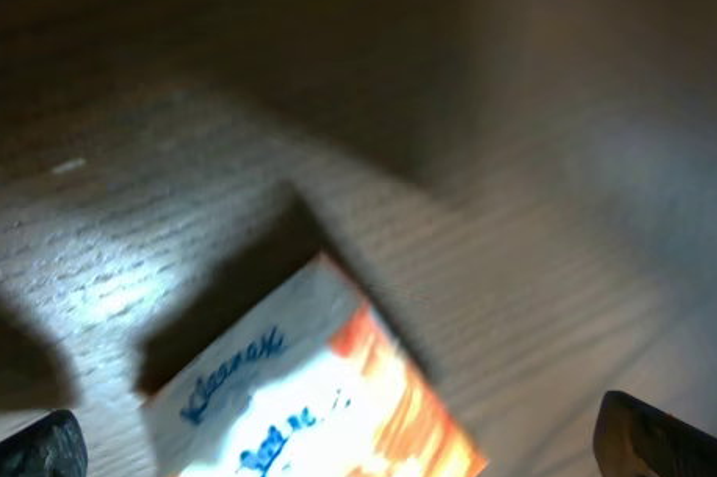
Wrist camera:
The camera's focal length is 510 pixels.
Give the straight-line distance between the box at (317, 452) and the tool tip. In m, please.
0.007 m
